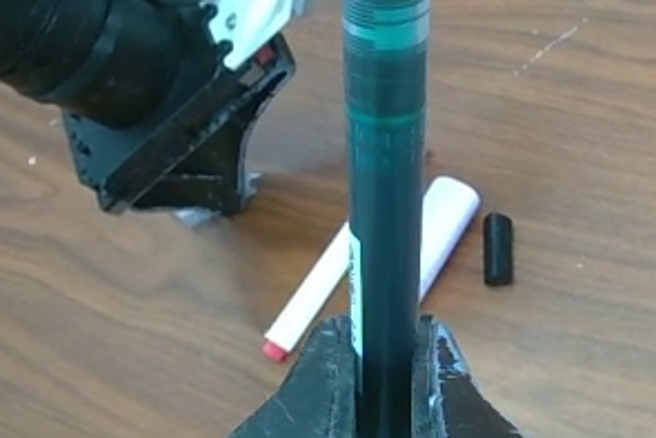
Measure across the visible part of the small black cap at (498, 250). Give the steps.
Real size: about 3.2 cm
Edge pixels: (498, 214), (498, 285)
Size in the image = 285 - 214 = 71 px
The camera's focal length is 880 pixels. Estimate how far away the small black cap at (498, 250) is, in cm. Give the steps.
Distance = focal length * real size / size in the image = 880 * 3.2 / 71 = 39.7 cm
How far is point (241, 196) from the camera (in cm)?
42.6
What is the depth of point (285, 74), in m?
0.35
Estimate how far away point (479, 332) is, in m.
0.37
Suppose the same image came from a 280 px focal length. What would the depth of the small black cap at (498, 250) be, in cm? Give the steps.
Distance = focal length * real size / size in the image = 280 * 3.2 / 71 = 12.6 cm
